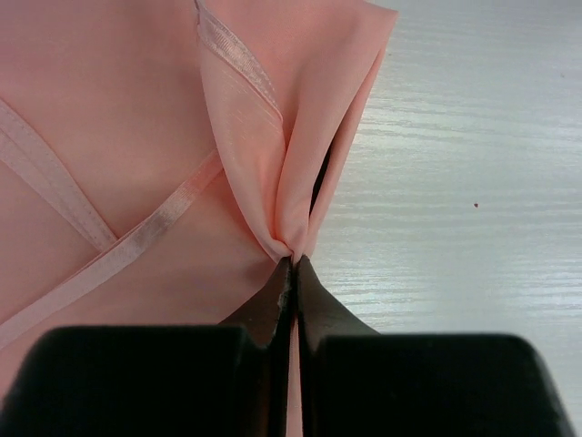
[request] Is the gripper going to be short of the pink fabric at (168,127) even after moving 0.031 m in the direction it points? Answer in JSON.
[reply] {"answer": true}
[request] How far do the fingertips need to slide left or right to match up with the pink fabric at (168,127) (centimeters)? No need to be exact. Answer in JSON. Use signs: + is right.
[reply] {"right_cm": -5}
